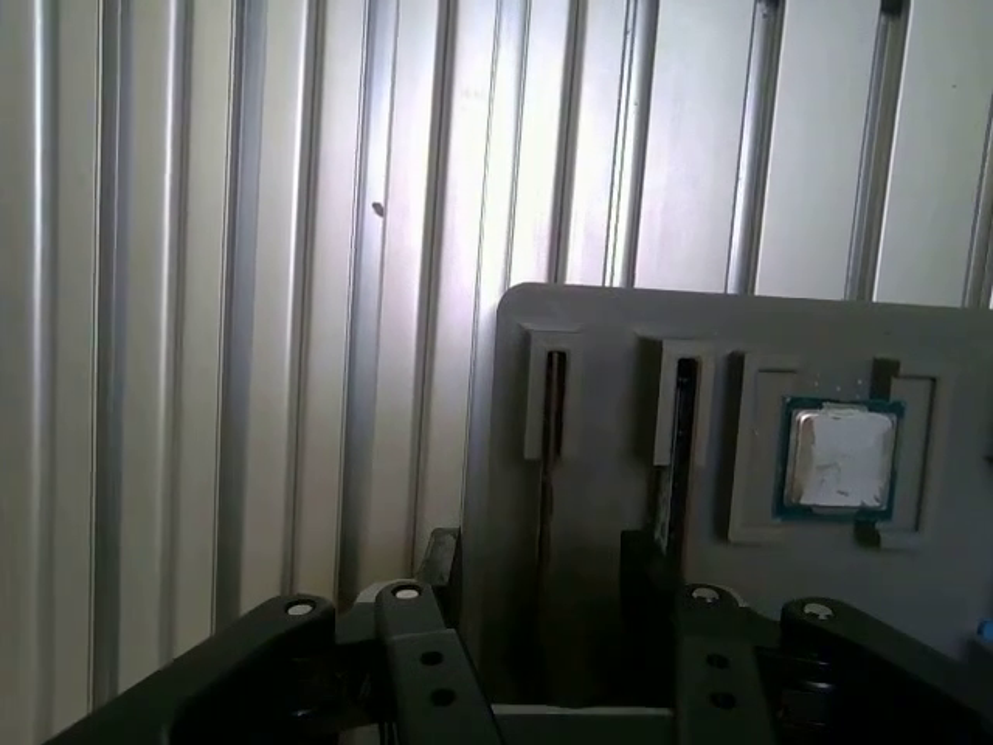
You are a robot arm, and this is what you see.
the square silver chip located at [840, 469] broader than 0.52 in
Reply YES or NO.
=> YES
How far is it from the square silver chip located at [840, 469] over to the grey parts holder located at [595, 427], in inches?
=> 2.9 in
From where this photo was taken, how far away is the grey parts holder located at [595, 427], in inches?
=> 7.4 in
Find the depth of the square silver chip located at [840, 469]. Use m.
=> 0.180 m
